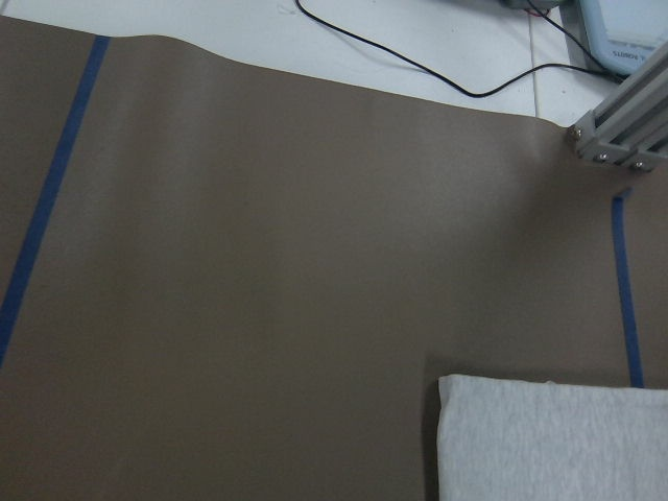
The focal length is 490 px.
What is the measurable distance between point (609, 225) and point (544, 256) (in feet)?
0.212

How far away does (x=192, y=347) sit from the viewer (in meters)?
0.283

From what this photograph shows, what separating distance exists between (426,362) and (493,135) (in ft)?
0.615

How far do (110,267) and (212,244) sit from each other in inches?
2.41

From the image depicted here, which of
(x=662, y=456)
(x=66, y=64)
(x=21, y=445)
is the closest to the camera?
(x=21, y=445)

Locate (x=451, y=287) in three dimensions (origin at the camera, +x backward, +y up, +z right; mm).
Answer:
(-324, -23, 78)

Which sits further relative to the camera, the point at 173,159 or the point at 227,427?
the point at 173,159

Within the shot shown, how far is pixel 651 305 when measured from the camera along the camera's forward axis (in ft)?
1.136

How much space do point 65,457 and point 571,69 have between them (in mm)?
612

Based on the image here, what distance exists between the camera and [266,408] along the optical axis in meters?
0.278

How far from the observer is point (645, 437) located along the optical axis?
0.310 m

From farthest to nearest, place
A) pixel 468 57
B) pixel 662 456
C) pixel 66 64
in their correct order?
pixel 468 57
pixel 66 64
pixel 662 456

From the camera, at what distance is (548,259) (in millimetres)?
345

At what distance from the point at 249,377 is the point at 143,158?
159 mm

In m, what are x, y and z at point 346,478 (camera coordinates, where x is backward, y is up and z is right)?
(-0.272, -0.126, 0.006)

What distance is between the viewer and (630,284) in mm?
350

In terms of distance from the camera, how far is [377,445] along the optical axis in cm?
28.1

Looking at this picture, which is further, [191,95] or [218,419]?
[191,95]

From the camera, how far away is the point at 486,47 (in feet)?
1.819

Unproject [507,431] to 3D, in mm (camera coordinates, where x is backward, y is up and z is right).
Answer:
(-296, -109, 106)

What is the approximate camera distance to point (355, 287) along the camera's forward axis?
0.313 metres

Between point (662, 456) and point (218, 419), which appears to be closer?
point (218, 419)

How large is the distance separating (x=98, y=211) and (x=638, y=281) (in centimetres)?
37.3
